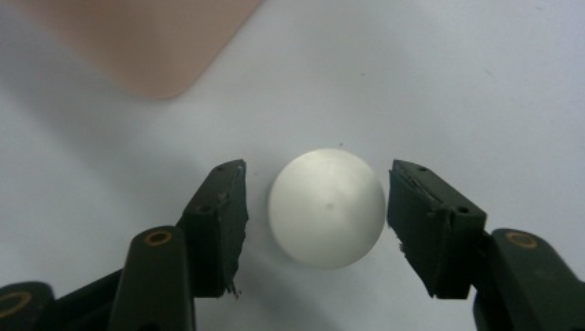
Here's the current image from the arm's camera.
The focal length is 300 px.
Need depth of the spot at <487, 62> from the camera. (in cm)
17.4 centimeters
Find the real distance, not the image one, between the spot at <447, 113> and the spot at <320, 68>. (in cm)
7.6 centimeters
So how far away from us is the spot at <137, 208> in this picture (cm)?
14.6 centimeters
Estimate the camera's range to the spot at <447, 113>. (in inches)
6.6 inches
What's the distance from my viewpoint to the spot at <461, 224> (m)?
0.065 meters
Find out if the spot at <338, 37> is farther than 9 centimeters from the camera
Yes
